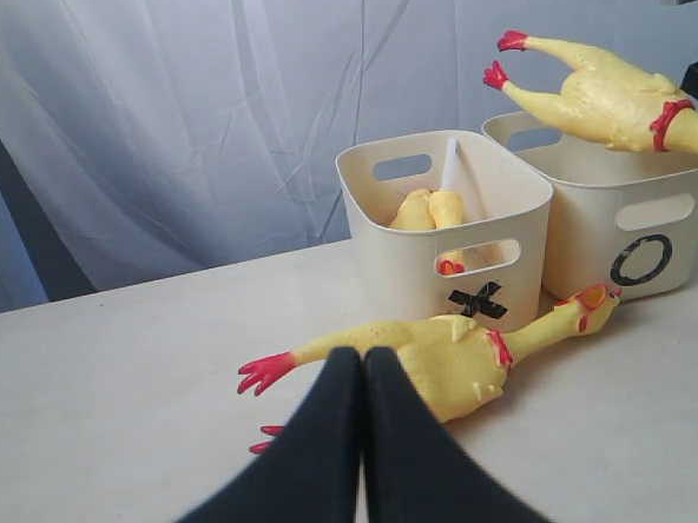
Of the spot at pixel column 579, row 450 and the spot at pixel column 89, row 337, which has the smaller depth?
=> the spot at pixel column 579, row 450
Does the gap between the lens and the spot at pixel column 425, row 104 exceed 60 inches?
=> no
the spot at pixel column 179, row 484 vs the spot at pixel column 304, row 30, which is further away
=> the spot at pixel column 304, row 30
please estimate depth for the spot at pixel column 601, row 385
In inches, please.
=> 20.2 inches
Where along the depth axis is the spot at pixel column 419, row 256, counting from the camera (inches)?
=> 19.6 inches
What's the spatial distance between the spot at pixel column 304, row 30 and the spot at pixel column 179, row 484 (inches)?
=> 22.8 inches
How far does the spot at pixel column 419, row 256 sit from the spot at pixel column 579, row 450 (inches)?
=> 7.7 inches
